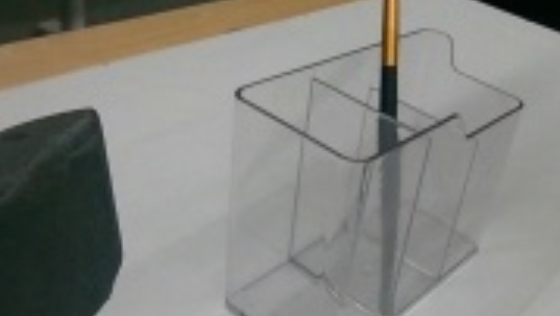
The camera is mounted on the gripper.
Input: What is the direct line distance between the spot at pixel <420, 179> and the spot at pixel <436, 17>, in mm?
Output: It's about 444 mm.
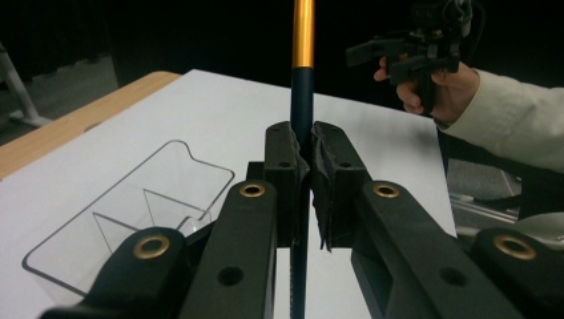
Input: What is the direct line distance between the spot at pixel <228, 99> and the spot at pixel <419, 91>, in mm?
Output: It's about 330 mm.
